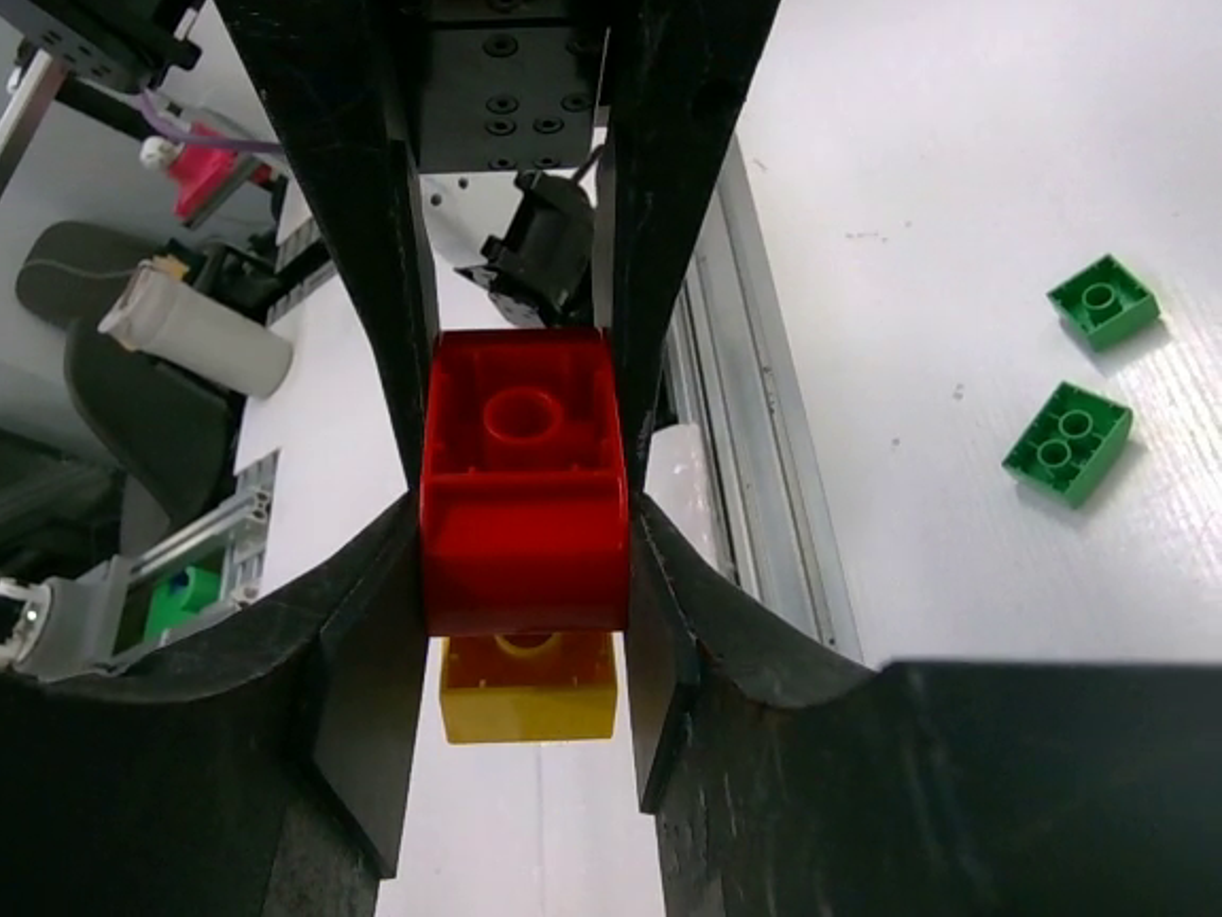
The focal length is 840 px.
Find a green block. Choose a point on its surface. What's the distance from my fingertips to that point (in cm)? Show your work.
Where the fingertips would meet: pixel (529, 508), depth ≈ 14.9 cm
Green block: pixel (1063, 455), depth ≈ 37.4 cm
Ahead = object depth - fingertip depth = 37.4 - 14.9 = 22.5 cm
Right of the fingertips ≈ 23.3 cm
Down from the fingertips ≈ 0.5 cm
Total distance = sqrt(ahead^2 + right^2 + down^2) = sqrt(22.5^2 + 23.3^2 + 0.5^2) = 32.4 cm
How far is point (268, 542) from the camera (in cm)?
84.9
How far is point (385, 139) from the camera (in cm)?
12.7
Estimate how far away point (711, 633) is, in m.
0.08
